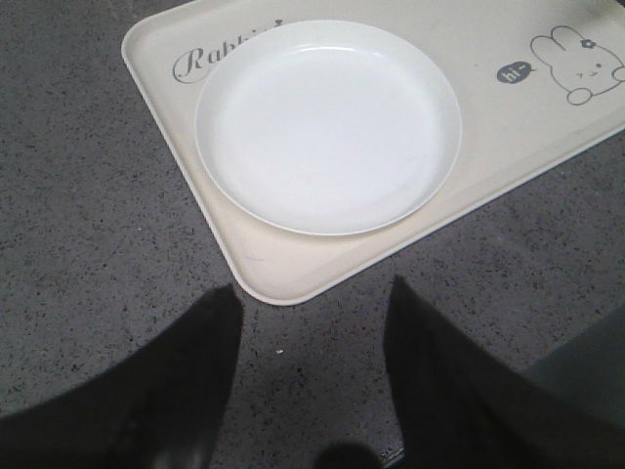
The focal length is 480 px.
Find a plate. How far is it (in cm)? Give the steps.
Position in the image: (328, 126)
Endpoints: (195, 127), (460, 127)
Span in pixels = 460 - 195 = 265 px
Real span ≈ 18.4 cm
Distance = focal length · real span / span in pixels = 480 · 18.4 / 265 = 33.3 cm
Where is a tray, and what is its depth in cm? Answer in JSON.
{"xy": [530, 116], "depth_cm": 35.8}
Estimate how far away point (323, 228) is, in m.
0.312
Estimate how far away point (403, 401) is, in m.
0.104
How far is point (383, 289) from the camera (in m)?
0.298
